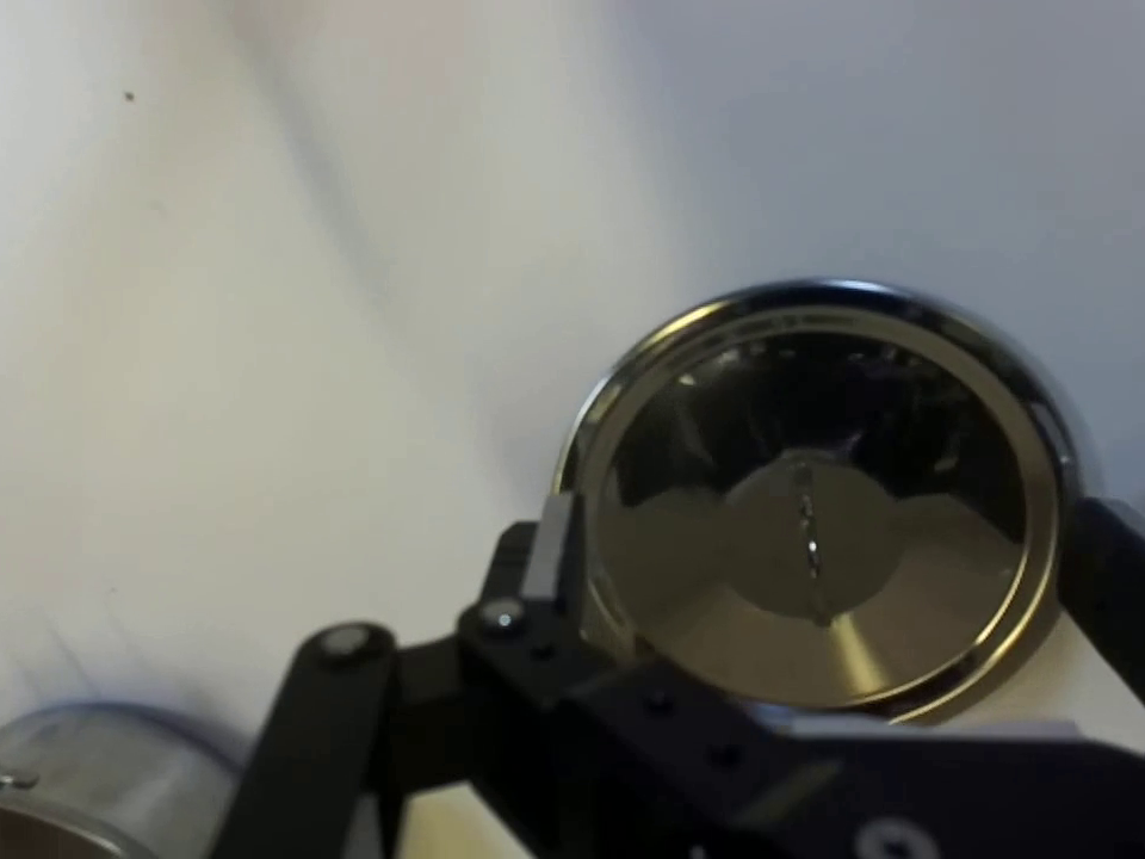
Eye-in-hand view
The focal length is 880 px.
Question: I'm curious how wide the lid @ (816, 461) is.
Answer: 9.4 cm or so.

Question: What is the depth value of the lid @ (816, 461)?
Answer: Roughly 16.6 cm.

